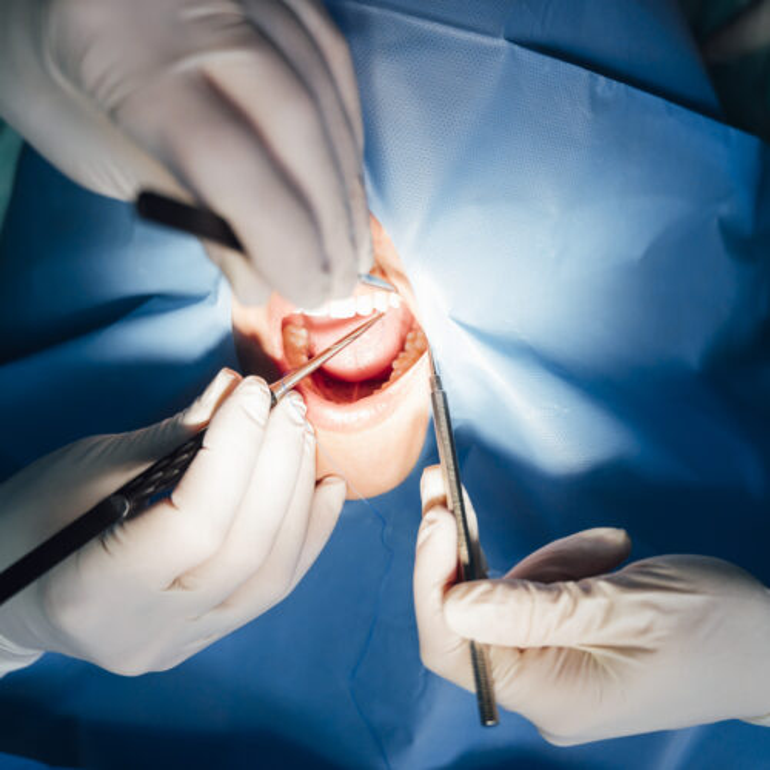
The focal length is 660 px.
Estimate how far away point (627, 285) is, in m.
0.292
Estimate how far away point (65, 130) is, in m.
0.265
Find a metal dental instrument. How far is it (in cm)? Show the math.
Location: (465, 536)
Edges: (428, 348), (493, 724)
Size in pixels = sqrt((493 - 428)^2 + (724 - 348)^2) = 382 px
Actual size: about 14.5 cm
Distance from the camera = focal length * actual size / size in pixels = 660 * 14.5 / 382 = 25.1 cm
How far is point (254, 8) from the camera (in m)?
0.229
